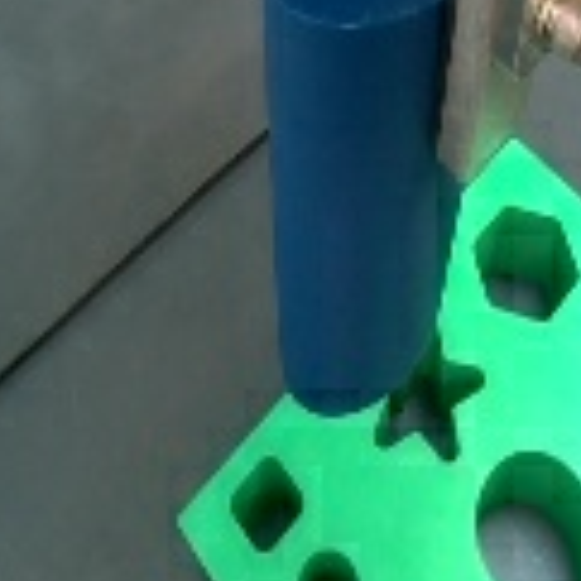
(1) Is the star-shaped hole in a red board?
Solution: No, the board with the star-shaped hole is green.
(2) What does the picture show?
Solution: A blue cylinder is positioned over a bright green board with shaped cutouts, with part of what looks like a gripper at the upper right.
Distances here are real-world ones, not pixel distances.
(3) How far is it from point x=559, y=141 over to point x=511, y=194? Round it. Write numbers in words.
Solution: Nine centimetres
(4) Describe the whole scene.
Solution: A blue cylinder stands out in the middle, in front of a bright green board with holes of several shapes, including a star and a hexagon. The board rests on a dull grey surface crossed by a thin dark line. Part of what looks like a gripper is visible at the upper right, beside the cylinder.
